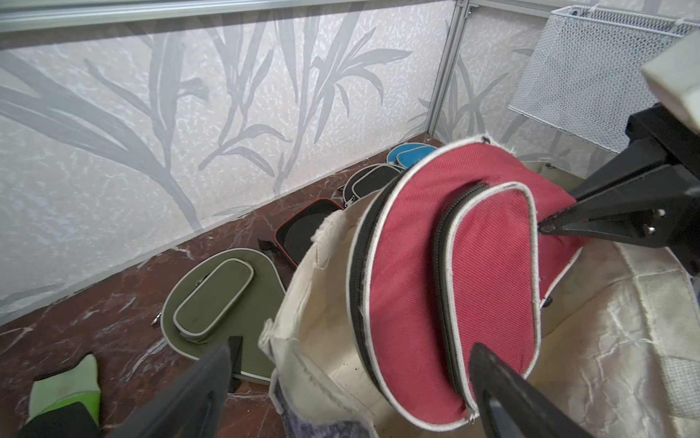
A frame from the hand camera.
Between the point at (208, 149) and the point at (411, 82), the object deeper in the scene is the point at (411, 82).
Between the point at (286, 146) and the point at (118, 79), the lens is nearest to the point at (118, 79).
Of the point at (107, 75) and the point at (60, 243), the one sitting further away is the point at (60, 243).
